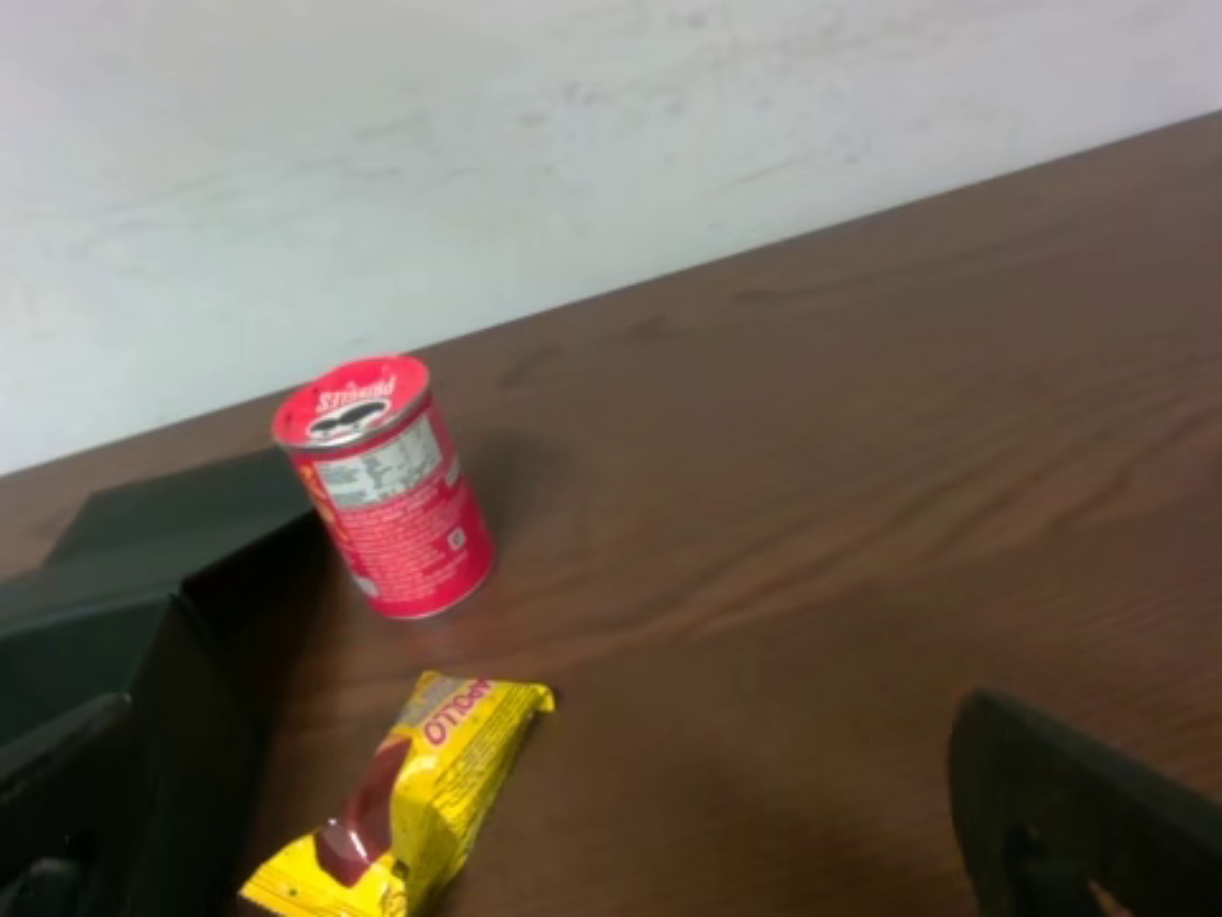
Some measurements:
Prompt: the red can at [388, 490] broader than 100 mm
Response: no

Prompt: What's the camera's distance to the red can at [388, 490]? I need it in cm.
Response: 34.4 cm

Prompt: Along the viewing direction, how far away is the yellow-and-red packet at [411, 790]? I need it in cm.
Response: 27.1 cm

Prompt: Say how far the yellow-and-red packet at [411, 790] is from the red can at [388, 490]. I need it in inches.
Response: 4.8 in

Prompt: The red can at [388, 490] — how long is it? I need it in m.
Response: 0.119 m

